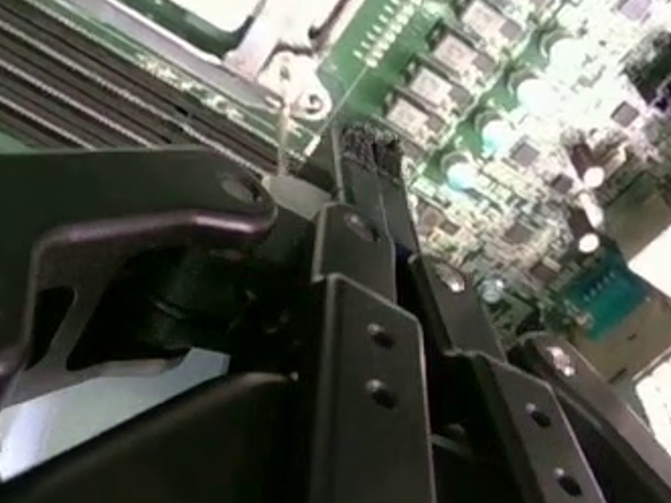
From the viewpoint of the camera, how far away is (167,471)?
2.91 inches

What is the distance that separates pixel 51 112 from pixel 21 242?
0.151 metres

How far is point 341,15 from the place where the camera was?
0.207 metres

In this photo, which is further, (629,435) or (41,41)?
(41,41)

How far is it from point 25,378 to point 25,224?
19 millimetres

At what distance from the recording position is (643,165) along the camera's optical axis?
0.236m

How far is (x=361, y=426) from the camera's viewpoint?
0.083 meters

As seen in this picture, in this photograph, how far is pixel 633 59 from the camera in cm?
21.9

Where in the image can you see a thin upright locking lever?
[284, 145]

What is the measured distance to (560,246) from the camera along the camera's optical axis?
0.252 meters

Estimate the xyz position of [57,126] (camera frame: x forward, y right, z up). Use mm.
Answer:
(227, -78, 35)

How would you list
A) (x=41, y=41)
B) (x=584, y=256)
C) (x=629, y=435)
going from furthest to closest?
1. (x=584, y=256)
2. (x=41, y=41)
3. (x=629, y=435)

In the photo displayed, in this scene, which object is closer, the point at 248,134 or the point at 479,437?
the point at 479,437

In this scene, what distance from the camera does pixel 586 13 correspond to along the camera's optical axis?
21.3 cm

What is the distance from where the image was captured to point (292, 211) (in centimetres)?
13.7

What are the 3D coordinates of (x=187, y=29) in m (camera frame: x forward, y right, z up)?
(0.211, -0.038, 0.057)

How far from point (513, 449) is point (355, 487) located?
2.8 cm
